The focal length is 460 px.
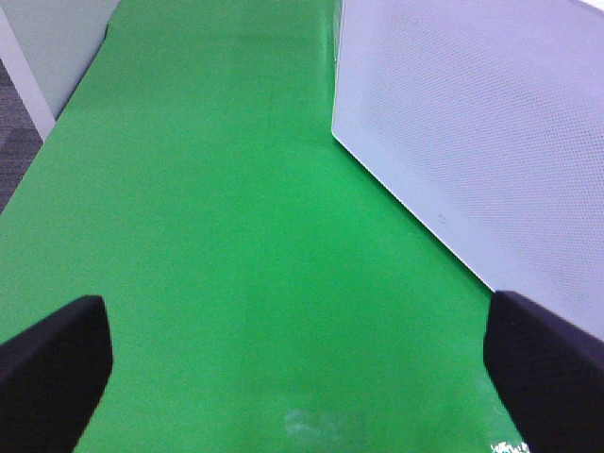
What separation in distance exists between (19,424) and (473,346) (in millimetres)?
360

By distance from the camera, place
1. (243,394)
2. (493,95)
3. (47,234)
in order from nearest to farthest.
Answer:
(493,95) → (243,394) → (47,234)

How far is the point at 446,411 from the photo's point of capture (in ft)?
1.137

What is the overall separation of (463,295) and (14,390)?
38.4cm

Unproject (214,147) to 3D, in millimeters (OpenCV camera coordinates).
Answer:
(-99, -68, 541)

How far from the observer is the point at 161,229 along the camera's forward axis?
0.462 meters

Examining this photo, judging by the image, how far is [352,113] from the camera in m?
0.491

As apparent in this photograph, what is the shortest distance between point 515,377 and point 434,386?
0.274 meters

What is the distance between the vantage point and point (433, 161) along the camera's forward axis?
1.320 feet

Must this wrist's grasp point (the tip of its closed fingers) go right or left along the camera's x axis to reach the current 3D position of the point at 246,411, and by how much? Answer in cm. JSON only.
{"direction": "left", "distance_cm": 3.9}

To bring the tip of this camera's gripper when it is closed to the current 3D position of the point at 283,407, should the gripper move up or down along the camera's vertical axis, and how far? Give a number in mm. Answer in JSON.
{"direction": "down", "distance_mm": 118}

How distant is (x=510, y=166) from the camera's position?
0.333 m

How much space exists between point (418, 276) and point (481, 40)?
0.680 feet

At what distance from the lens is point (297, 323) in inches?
15.49

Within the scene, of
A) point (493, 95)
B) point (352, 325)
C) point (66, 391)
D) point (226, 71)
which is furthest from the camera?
point (226, 71)

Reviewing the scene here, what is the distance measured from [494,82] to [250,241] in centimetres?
25.4

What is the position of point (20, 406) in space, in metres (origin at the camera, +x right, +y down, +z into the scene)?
(-0.050, 0.036, 0.084)

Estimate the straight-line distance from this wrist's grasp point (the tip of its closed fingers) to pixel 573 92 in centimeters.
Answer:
23.9

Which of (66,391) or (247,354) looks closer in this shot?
(66,391)

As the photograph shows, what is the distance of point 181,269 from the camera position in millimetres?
430

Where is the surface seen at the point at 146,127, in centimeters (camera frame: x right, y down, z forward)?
(-18.6, -9.5, 56.6)

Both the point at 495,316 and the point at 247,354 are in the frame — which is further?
the point at 247,354

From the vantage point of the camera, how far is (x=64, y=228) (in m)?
0.463

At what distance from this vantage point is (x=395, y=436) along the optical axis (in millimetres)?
334

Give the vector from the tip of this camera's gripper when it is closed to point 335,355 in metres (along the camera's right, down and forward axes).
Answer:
(0.028, 0.088, 0.254)

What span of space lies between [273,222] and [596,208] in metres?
0.275

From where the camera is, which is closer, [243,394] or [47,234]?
[243,394]
